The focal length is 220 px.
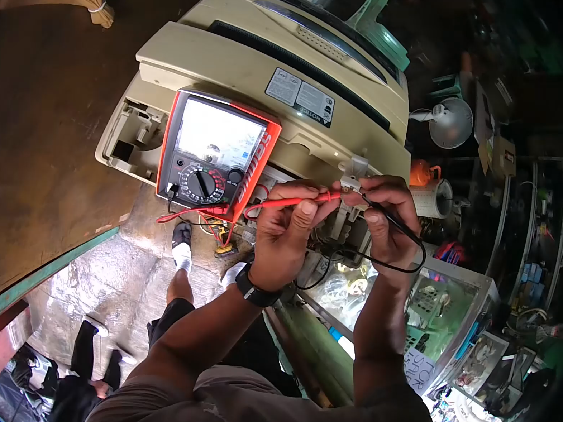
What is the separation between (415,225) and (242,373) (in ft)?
1.412

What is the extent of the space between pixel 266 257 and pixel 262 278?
31 mm

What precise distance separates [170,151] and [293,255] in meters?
0.196

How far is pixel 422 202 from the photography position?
4.547ft

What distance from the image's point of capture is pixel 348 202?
0.259m

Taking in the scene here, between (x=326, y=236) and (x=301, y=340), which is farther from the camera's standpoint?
(x=301, y=340)

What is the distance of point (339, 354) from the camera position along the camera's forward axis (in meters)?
0.678

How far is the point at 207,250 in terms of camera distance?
3.866 feet

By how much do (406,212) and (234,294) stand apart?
235 millimetres

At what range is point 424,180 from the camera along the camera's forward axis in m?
1.293

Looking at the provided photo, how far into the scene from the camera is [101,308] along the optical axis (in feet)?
3.874

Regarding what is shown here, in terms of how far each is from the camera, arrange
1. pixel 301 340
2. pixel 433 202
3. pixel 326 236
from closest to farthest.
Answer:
pixel 326 236, pixel 301 340, pixel 433 202

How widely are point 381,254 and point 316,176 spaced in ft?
0.507

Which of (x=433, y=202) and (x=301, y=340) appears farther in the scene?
(x=433, y=202)

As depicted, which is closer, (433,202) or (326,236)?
(326,236)

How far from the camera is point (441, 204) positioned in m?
1.315

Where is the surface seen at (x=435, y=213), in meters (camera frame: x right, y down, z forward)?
(1.086, 0.019, 1.279)

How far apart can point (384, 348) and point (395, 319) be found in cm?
5.8

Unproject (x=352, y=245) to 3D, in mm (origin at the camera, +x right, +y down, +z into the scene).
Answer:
(133, 65, 396)

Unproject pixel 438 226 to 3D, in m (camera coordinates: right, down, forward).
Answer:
(1.343, 0.136, 1.521)

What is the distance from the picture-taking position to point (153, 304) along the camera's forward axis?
117.8 centimetres

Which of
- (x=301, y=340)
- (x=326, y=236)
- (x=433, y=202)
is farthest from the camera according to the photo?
(x=433, y=202)

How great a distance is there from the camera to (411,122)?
1.448 meters
